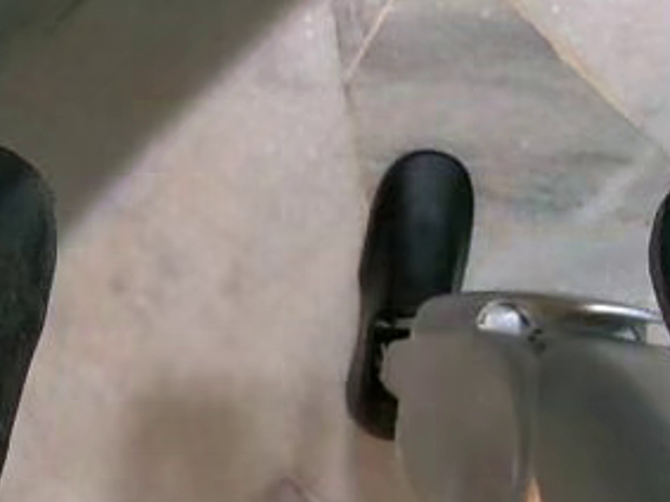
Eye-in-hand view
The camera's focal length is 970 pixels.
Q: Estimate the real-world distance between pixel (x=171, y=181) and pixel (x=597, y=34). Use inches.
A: 11.9 in.
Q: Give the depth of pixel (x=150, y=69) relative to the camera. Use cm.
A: 63.5 cm.
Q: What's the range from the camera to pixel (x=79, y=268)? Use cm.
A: 65.5 cm.
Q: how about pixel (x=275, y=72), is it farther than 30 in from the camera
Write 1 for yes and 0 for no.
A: 0
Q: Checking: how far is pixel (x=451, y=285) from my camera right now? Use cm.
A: 63.7 cm.
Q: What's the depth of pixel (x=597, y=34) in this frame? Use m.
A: 0.639 m.
